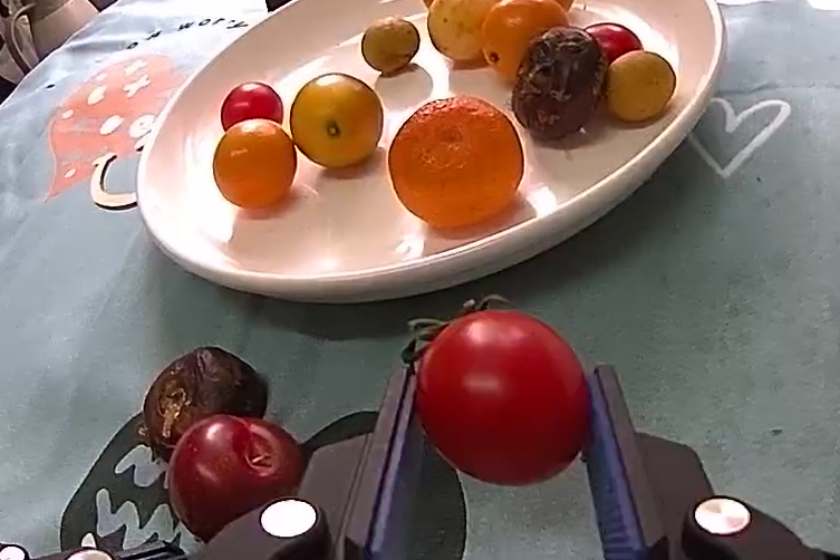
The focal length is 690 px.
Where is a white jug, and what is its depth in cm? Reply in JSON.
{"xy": [36, 12], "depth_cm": 84.6}
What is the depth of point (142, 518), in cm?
18.4
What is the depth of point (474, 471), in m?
0.108
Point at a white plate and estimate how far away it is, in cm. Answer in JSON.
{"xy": [339, 239], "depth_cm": 24.7}
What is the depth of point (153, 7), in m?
0.518
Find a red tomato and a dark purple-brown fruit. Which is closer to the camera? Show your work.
Red tomato: at (501, 385), depth ≈ 10.5 cm
Dark purple-brown fruit: at (562, 68), depth ≈ 24.1 cm
Comparison: 10.5 < 24.1
Closer: red tomato
